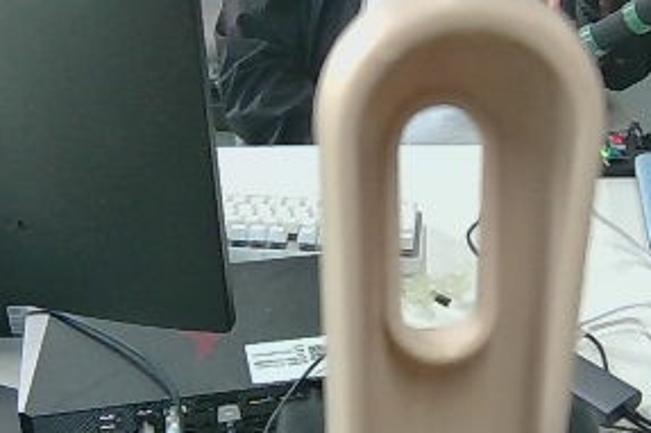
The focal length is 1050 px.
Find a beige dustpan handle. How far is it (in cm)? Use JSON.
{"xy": [447, 415], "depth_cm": 14.3}
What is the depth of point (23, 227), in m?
0.683
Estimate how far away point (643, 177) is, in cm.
122.3
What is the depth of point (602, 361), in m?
0.908
